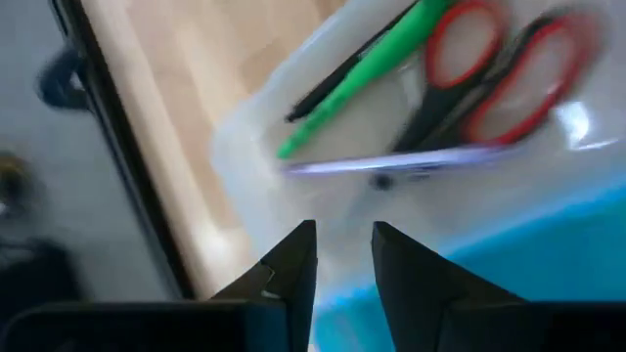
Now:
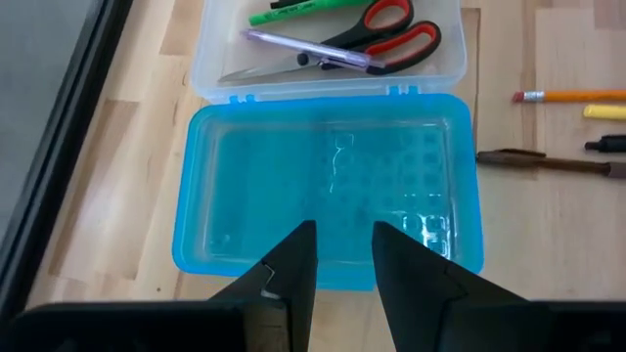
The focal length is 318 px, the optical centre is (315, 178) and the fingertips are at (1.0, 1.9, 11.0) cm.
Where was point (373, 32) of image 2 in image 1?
[455, 91]
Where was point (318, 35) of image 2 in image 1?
[377, 136]
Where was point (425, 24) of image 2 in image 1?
[548, 19]
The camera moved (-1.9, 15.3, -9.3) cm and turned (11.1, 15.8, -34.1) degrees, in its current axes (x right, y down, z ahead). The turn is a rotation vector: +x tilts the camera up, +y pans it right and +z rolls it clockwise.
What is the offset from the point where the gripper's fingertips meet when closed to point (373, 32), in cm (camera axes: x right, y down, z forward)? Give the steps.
Same point in image 1: (455, 91)
Lens distortion: small
Without the rotation = (455, 91) rotated by (-11.1, -15.8, 34.1) degrees = (368, 216)
Disparity in y = 216 - 32 = 184 px
Pixels from centre = 216 - 178 = 38 px
Depth = (focal length * move down - pixels from centre * move ahead) / disparity = (318 * 15.3 - 38 * (-9.3)) / 184 = (4865.4 - (-353.4)) / 184 = 5218.8 / 184 = 28.4 cm
Right of the camera ≈ 5.2 cm
Down from the camera ≈ -13.2 cm
Offset = (right, down, depth) - fingertips = (5.2, -13.2, 28.4) - (1.0, 1.9, 11.0) = (4.2, -15.1, 17.4) cm
If I closed now, would that point be between the fingertips? no
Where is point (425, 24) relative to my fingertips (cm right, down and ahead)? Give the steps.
Same point in image 1: (548, 19)
Lens distortion: small
Without the rotation = (548, 19) rotated by (-11.1, -15.8, 34.1) degrees = (454, 208)
Disparity in y = 208 - 24 = 184 px
Pixels from centre = 208 - 178 = 30 px
Depth = (focal length * move down - pixels from centre * move ahead) / disparity = (318 * 15.3 - 30 * (-9.3)) / 184 = (4865.4 - (-279)) / 184 = 5144.4 / 184 = 28.0 cm
Right of the camera ≈ 9.8 cm
Down from the camera ≈ -13.7 cm
Offset = (right, down, depth) - fingertips = (9.8, -13.7, 28.0) - (1.0, 1.9, 11.0) = (8.8, -15.6, 17.0) cm
If I closed now, would that point be between the fingertips? no
